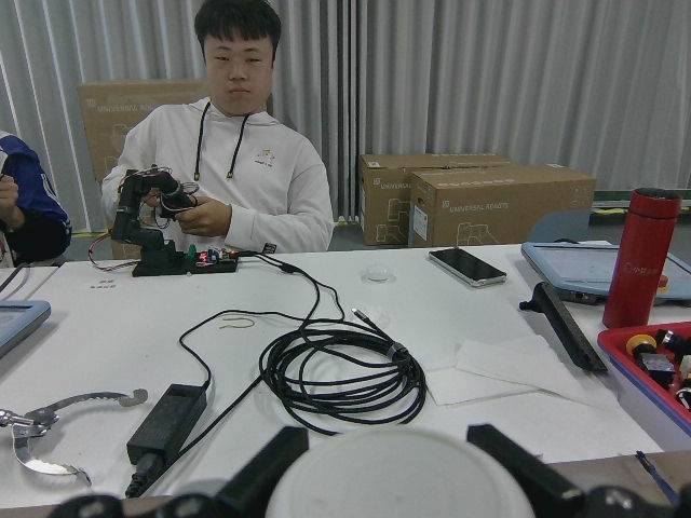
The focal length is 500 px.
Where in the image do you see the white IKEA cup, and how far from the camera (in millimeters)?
(400, 487), 120 millimeters

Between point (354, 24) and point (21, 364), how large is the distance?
2.768m

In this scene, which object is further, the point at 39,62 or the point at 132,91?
the point at 39,62

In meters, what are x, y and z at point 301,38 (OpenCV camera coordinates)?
(-0.271, -1.301, 2.955)

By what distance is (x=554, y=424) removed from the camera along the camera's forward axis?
1.974 ft

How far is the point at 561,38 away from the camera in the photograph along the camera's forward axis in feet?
10.365

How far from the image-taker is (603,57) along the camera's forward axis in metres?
3.226

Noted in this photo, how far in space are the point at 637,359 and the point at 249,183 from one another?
0.946 meters

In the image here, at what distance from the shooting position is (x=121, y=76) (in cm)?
290.0

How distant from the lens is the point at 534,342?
75.7cm

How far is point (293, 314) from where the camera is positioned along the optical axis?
2.762ft

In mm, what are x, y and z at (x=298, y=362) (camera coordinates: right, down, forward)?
(-69, 145, 708)

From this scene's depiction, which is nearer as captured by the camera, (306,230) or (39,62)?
(306,230)

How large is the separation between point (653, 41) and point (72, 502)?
3973 mm

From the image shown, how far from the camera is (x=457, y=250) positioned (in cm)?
106.7

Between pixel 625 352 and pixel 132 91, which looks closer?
pixel 625 352

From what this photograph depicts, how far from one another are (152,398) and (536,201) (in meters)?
2.420

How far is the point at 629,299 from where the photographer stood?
76.5 centimetres
